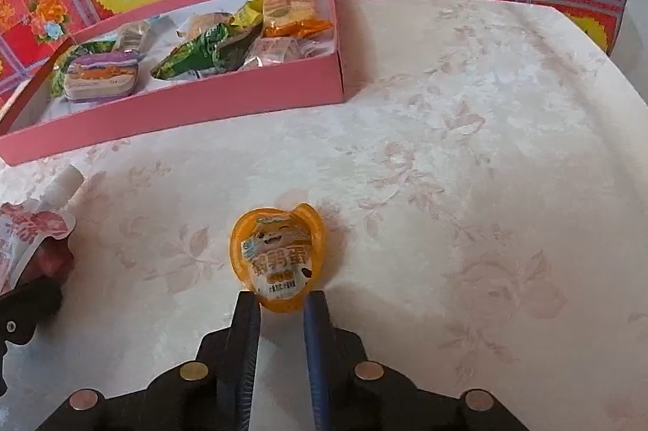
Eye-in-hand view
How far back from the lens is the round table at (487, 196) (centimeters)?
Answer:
14.3 centimeters
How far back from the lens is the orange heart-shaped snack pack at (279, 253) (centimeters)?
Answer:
13.2 centimeters
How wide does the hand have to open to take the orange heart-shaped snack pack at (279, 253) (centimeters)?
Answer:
3.6 centimeters
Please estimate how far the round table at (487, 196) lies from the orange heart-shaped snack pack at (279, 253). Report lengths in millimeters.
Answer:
96 millimeters
